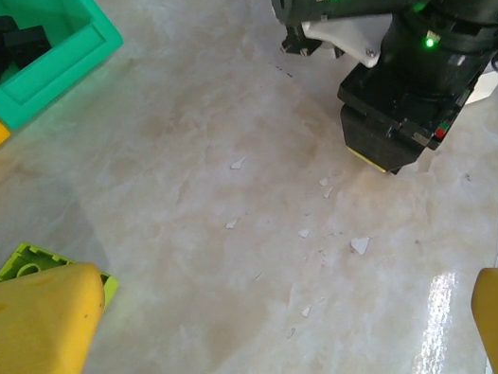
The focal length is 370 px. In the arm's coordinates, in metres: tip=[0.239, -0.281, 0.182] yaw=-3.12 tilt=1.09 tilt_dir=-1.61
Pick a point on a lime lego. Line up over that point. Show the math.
Lime lego: pixel (26, 263)
Where the gripper would land: (258, 364)
Error right in the picture ~ -0.149 m
Error up in the picture ~ 0.051 m
Picture right, in the arm's axes = (cos(yaw), sin(yaw)) = (cos(-3.12), sin(-3.12)) = (-1.000, -0.022)
Picture up, in the arm's axes = (-sin(yaw), cos(yaw)) = (0.022, -1.000)
Move = error right * picture right + error up * picture up = -0.149 * (-1.000, -0.022) + 0.051 * (0.022, -1.000) = (0.150, -0.048) m
Goal = tip + move = (0.239, -0.281) + (0.150, -0.048) = (0.389, -0.329) m
Length of the move = sqrt(0.150**2 + (-0.048)**2) = 0.157 m
Lined up before moving (within 0.02 m)? 0.157 >= 0.02, so no
